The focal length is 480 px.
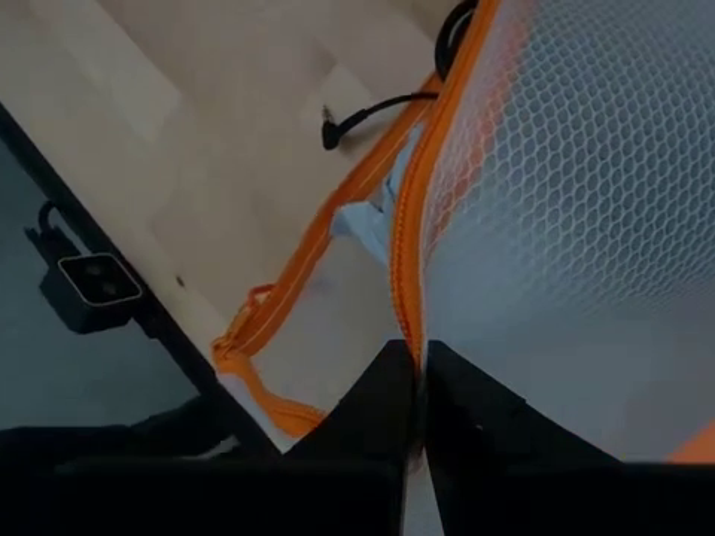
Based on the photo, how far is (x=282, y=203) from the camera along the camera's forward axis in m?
0.304

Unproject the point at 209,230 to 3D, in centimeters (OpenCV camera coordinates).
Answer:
(-9.9, -2.5, 32.4)

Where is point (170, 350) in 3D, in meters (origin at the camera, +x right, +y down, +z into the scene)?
(-0.132, 0.059, 0.343)

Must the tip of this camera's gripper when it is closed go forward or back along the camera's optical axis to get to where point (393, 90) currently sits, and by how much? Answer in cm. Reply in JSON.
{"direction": "forward", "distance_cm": 16.6}

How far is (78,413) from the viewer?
1.464 metres

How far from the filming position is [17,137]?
1.240ft

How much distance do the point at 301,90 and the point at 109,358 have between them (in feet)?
4.478

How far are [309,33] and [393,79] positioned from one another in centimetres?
6.2

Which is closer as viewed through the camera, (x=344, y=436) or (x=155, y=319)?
(x=344, y=436)

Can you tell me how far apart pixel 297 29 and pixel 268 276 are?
0.152 metres

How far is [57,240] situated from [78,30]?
152 mm

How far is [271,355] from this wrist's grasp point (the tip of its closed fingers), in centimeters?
21.0

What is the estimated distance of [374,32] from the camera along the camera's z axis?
0.276 meters

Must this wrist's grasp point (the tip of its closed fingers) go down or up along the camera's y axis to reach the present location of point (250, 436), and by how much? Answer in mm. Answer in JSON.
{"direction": "down", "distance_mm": 96}

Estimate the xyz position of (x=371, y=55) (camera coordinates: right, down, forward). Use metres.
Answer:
(0.008, -0.122, 0.277)

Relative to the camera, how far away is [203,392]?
33.9 centimetres

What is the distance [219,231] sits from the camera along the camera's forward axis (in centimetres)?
32.2

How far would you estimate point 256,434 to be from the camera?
0.326 metres

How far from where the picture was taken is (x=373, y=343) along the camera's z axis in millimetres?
281

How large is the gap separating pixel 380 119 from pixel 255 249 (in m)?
0.114

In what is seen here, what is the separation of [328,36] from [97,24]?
0.179m

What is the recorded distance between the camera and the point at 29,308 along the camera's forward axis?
1513 mm

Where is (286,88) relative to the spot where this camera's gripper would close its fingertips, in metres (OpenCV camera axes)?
(-0.056, -0.129, 0.188)

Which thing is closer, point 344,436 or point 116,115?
point 344,436
